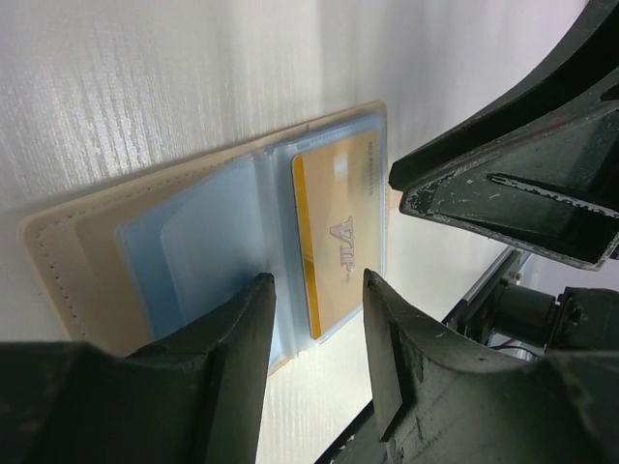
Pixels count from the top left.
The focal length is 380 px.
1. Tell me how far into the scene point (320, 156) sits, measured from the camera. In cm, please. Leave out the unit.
15.3
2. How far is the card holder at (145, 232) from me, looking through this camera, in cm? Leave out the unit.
11.0
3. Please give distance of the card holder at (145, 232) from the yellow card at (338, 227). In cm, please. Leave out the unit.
8.7
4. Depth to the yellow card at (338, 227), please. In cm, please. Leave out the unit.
17.2
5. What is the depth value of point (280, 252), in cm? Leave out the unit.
15.5
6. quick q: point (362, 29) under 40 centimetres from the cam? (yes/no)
Yes
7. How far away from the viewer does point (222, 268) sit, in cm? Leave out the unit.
13.5
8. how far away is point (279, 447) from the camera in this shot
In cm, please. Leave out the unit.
19.1
